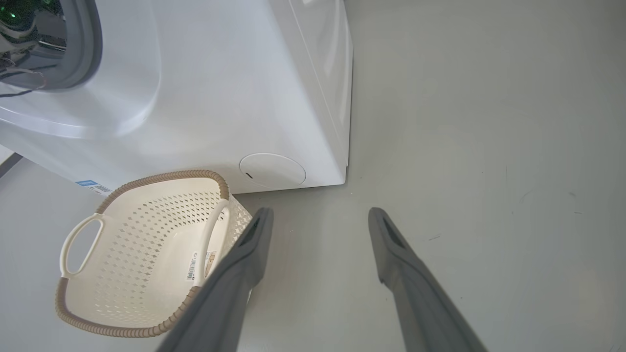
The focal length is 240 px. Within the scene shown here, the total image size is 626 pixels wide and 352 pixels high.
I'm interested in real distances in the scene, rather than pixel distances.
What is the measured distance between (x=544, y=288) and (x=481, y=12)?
57.7 cm

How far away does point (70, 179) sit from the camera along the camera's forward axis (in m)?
0.485

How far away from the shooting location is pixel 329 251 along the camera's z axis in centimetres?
37.5

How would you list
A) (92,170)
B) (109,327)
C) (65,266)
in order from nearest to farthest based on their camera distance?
(109,327) → (65,266) → (92,170)

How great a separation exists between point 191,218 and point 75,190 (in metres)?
0.547

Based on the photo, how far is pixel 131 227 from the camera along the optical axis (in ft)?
1.462

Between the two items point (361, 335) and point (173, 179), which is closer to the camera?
point (361, 335)

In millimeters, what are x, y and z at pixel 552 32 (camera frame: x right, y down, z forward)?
(464, -274, 435)

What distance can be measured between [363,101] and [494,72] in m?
0.244

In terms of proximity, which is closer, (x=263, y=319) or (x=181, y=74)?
(x=181, y=74)

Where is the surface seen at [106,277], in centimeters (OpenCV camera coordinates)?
(-35.5, 17.8, 39.7)

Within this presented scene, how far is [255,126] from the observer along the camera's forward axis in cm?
29.9

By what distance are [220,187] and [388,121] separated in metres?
0.327

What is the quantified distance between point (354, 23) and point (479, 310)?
728 mm

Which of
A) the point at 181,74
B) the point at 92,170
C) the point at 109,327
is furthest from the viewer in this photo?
the point at 92,170

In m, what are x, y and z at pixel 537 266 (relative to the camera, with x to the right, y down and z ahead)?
(0.268, 0.110, 0.274)

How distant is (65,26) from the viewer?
0.745 feet

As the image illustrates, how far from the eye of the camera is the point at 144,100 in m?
0.294

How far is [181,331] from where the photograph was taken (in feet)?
0.171

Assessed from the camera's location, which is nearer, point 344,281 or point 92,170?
point 344,281

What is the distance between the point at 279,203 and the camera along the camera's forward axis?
1.494ft

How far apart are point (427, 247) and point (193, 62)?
0.357 meters

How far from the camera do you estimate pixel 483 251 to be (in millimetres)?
303
